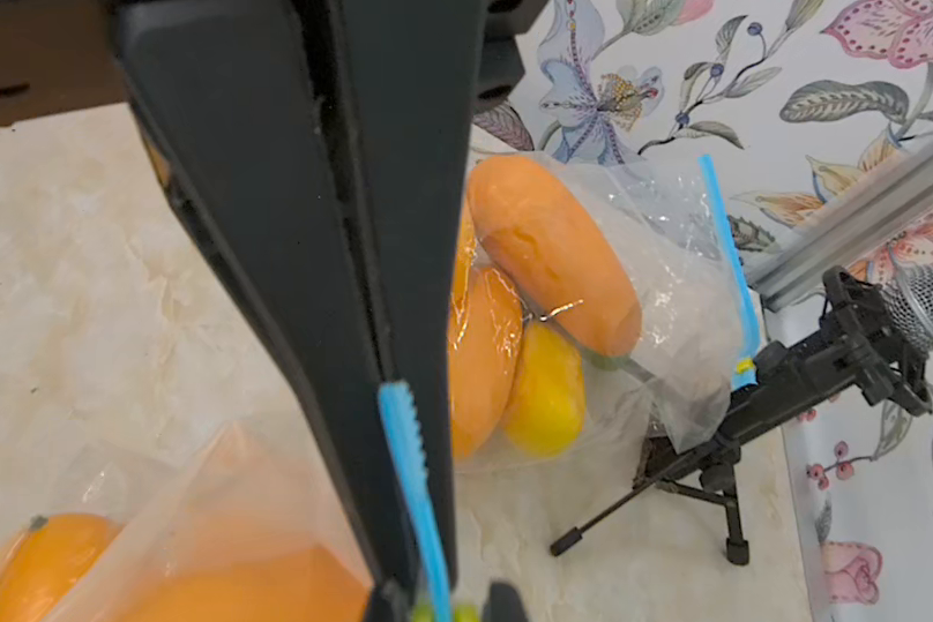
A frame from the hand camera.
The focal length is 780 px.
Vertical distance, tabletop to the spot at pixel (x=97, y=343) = 0.0 cm
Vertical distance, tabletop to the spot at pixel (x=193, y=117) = 35.2 cm
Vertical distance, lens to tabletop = 41.8 cm
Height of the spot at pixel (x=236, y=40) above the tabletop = 35.8 cm
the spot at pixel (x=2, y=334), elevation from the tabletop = 0.0 cm
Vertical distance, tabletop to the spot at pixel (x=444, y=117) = 35.9 cm
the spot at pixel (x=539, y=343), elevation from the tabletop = 7.9 cm
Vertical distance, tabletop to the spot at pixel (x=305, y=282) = 34.4 cm
